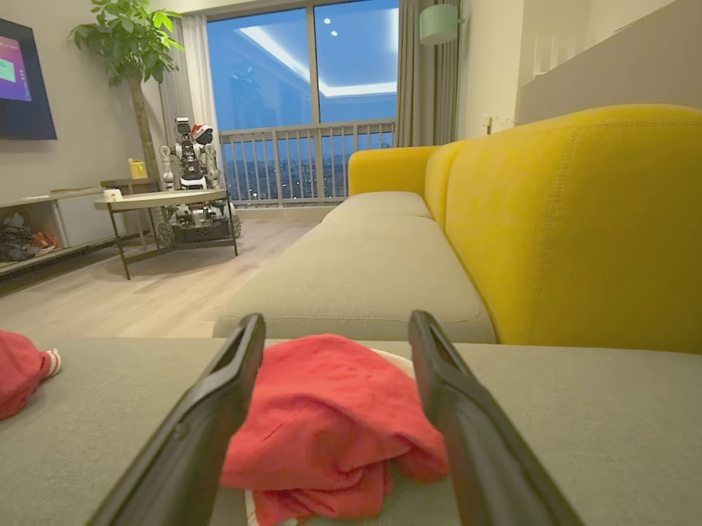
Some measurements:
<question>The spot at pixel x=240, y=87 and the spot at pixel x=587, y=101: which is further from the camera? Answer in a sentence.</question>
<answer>The spot at pixel x=240, y=87 lies farther out.</answer>
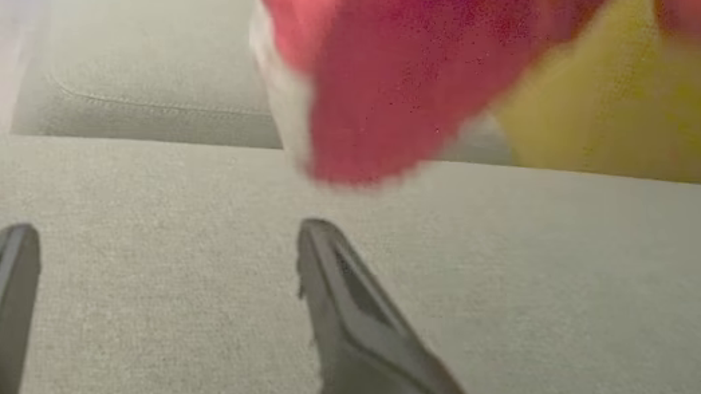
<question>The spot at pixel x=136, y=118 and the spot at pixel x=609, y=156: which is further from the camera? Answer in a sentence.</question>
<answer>The spot at pixel x=609, y=156 lies farther out.</answer>
